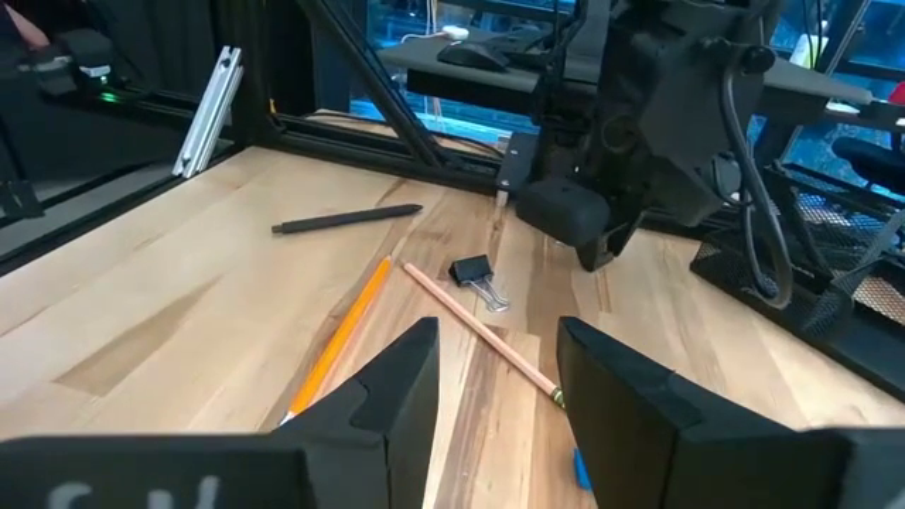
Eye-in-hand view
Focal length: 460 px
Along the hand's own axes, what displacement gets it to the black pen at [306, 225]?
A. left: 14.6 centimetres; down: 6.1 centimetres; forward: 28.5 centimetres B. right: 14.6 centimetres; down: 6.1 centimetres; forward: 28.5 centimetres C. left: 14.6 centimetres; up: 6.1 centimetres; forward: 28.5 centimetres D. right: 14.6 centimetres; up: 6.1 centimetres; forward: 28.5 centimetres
A
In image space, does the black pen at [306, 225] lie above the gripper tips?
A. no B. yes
B
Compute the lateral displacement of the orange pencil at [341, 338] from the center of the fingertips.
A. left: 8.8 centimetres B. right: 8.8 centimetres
A
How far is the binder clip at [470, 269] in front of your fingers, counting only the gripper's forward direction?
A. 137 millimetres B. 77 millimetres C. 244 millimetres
C
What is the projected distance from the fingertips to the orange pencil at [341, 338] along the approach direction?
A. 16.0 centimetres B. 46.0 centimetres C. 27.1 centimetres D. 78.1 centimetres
A
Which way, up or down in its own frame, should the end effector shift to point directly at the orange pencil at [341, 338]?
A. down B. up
A
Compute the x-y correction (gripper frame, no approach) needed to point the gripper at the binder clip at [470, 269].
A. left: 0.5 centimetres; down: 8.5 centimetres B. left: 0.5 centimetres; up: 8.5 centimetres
A
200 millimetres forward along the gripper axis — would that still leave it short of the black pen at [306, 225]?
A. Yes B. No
A
